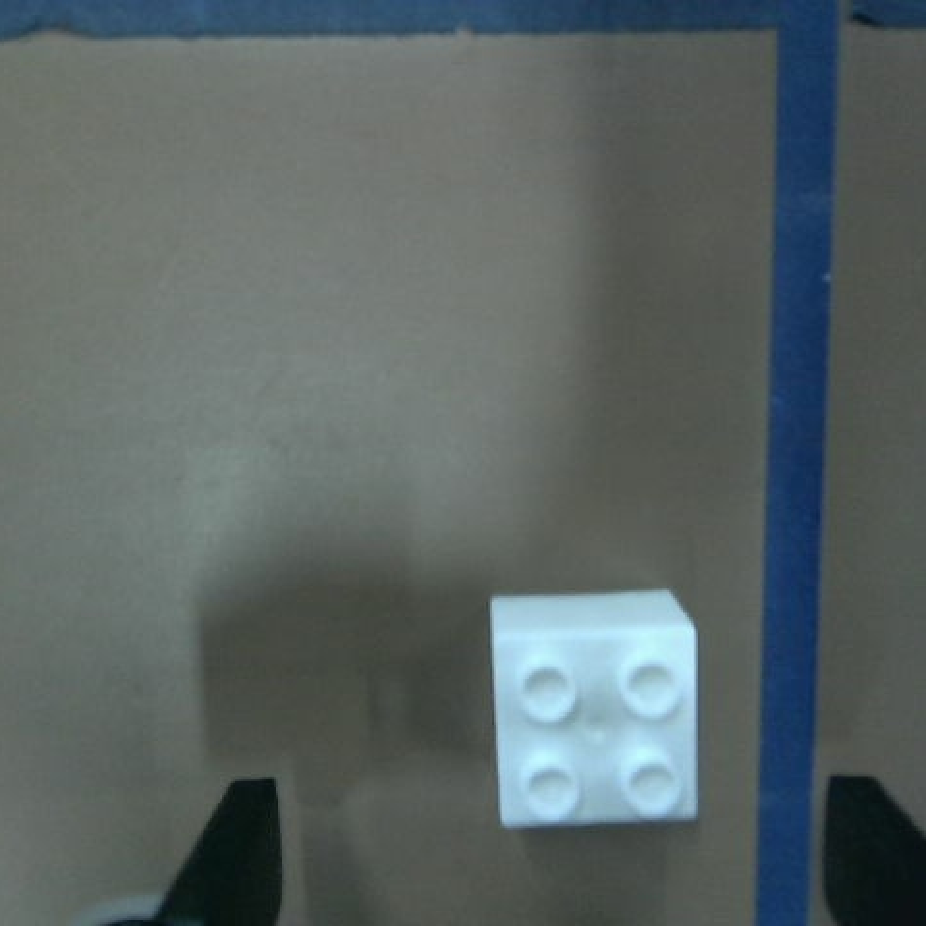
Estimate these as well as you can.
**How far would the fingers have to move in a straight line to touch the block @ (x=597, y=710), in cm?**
2.1 cm

